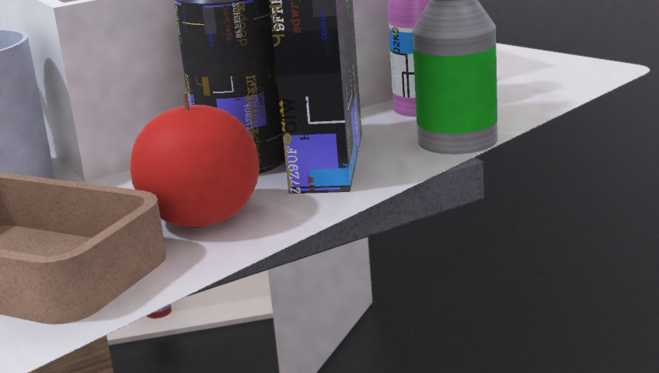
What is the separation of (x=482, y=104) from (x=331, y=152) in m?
0.116

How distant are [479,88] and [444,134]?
0.038 m

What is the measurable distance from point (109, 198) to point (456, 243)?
1.902 m

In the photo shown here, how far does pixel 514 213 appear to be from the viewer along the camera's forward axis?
257.0cm

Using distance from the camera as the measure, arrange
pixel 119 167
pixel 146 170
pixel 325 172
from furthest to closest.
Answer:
pixel 119 167, pixel 325 172, pixel 146 170

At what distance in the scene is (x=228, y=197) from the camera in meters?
0.589

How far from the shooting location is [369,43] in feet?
2.589

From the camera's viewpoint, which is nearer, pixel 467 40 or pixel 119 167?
pixel 467 40

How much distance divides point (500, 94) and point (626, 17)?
3.712 meters

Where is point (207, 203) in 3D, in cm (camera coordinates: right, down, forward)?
(-6.9, 0.9, 58.4)

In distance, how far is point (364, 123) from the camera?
769mm

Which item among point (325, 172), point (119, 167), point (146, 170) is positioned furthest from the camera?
point (119, 167)

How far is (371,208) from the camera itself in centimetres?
64.7

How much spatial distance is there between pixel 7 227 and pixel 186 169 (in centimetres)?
13.5

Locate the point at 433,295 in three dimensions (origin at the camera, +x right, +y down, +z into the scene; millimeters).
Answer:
(223, 234, 2211)

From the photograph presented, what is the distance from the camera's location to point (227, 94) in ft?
2.171

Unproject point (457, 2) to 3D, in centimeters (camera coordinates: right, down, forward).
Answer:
(8.3, -11.9, 66.7)

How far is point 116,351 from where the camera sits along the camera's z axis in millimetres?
2099

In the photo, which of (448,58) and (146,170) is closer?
(146,170)

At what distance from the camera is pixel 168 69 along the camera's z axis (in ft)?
2.325

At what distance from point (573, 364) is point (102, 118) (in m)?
1.423

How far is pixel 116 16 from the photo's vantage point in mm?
679
